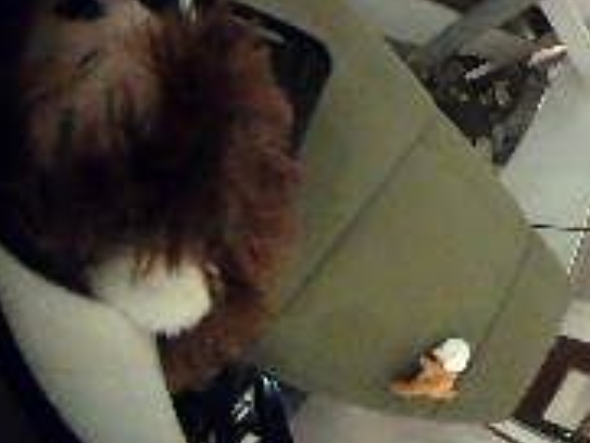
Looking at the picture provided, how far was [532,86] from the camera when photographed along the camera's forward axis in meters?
3.079

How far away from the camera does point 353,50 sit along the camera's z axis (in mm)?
455

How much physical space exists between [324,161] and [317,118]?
0.086 meters

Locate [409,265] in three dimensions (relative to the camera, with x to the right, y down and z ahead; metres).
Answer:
(0.247, 0.111, 0.530)

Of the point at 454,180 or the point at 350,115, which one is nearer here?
the point at 350,115

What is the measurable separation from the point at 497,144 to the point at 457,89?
4.977 feet

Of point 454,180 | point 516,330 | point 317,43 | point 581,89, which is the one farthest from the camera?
point 581,89

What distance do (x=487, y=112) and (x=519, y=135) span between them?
3.033 ft

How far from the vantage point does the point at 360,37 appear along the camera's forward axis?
45.1 centimetres

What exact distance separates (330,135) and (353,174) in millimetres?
92

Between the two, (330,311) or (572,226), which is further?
(572,226)

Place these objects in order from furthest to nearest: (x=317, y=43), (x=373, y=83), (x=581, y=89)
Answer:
(x=581, y=89) > (x=373, y=83) > (x=317, y=43)

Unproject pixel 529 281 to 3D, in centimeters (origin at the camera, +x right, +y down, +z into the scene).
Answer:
(74.6, 27.8, 59.2)

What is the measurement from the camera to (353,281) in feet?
1.714

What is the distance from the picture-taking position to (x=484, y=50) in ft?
11.098

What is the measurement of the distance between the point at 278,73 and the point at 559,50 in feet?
22.133

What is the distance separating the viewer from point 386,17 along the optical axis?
3.426 metres

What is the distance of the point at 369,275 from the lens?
52.4cm

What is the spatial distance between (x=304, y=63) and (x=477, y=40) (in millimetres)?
5823

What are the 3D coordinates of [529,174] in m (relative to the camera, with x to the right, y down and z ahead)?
(3.239, -0.487, 2.342)

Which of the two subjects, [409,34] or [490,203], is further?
[409,34]

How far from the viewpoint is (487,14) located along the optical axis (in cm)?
235.8

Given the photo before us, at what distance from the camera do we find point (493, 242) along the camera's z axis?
55.3 cm
